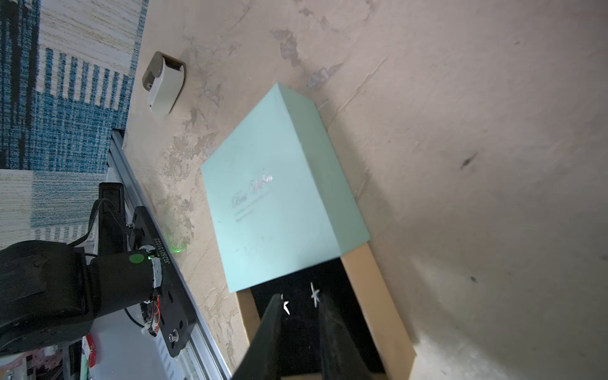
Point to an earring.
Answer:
[286, 308]

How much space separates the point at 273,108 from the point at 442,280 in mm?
118

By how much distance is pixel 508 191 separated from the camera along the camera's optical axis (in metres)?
0.09

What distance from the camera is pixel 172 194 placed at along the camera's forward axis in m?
0.27

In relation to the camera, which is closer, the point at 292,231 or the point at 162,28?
the point at 292,231

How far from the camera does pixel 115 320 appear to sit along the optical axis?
1.343 ft

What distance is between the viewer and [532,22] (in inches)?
3.33

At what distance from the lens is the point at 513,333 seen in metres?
0.09

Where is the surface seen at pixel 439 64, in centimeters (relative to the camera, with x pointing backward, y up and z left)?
(-10.3, 5.6, -6.8)

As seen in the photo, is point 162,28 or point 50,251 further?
point 162,28

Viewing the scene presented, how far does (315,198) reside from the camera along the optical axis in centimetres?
10.1

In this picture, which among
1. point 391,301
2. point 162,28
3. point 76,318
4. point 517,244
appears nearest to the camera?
point 517,244

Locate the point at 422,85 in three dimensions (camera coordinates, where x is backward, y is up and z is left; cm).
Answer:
(-10.7, 4.9, -6.2)

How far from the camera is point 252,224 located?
0.414ft

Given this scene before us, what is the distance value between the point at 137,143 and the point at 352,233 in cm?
39.0

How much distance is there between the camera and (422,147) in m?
0.11

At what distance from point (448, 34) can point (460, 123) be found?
0.04 metres

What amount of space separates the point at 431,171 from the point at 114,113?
0.56 metres
